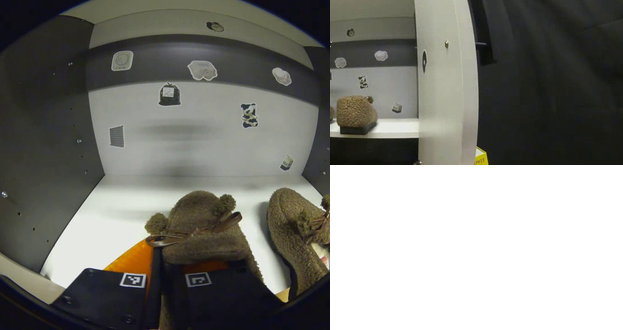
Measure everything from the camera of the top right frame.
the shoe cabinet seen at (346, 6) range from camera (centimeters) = 45.6
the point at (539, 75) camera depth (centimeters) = 99.0
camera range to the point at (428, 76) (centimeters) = 28.1
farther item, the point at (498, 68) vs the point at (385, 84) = point at (498, 68)
